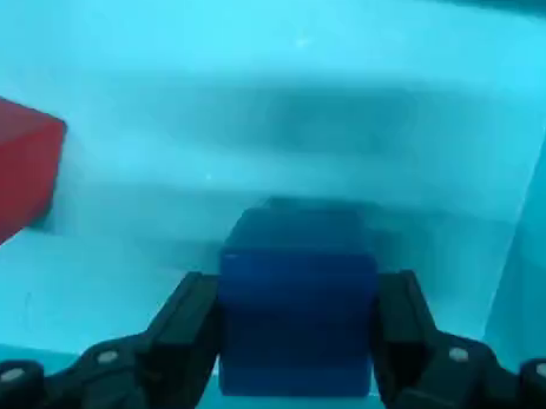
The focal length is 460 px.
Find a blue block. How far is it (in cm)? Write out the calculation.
Location: (298, 311)
Endpoints: (218, 300), (372, 302)
Size in the image = sqrt((372 - 218)^2 + (302 - 300)^2) = 154 px
True size ≈ 4.3 cm
Depth = focal length * true size / size in the image = 460 * 4.3 / 154 = 12.8 cm
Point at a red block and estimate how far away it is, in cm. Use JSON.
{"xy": [2, 170], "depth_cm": 16.9}
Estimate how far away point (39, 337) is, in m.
0.24
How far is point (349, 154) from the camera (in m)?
0.21
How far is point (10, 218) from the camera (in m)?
0.18
